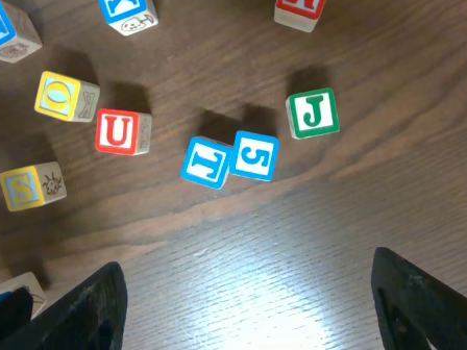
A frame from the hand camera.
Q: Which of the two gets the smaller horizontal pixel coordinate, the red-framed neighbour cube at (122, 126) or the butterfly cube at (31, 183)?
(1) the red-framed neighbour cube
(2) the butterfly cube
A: (2)
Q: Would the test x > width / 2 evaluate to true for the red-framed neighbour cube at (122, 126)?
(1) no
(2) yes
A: (1)
